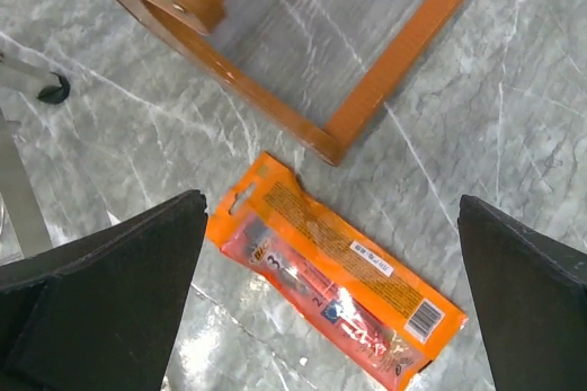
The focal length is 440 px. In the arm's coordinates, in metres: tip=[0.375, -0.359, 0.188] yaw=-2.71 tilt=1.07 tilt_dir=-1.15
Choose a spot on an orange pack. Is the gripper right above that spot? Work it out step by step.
Orange pack: pixel (374, 309)
Where the gripper would land: (338, 219)
Gap right in the picture: about 0.025 m
Gap up in the picture: about -0.059 m
Picture right, in the arm's axes = (cos(yaw), sin(yaw)) = (cos(-2.71), sin(-2.71)) = (-0.908, -0.418)
Picture up, in the arm's axes = (-sin(yaw), cos(yaw)) = (0.418, -0.908)
Move = gap right * picture right + gap up * picture up = 0.025 * (-0.908, -0.418) + (-0.059) * (0.418, -0.908) = (-0.047, 0.043) m
Goal = tip + move = (0.375, -0.359) + (-0.047, 0.043) = (0.328, -0.316) m
Distance to move = sqrt((-0.047)^2 + 0.043^2) = 0.064 m
Lined up (within 0.02 m)? 0.064 >= 0.02, so no
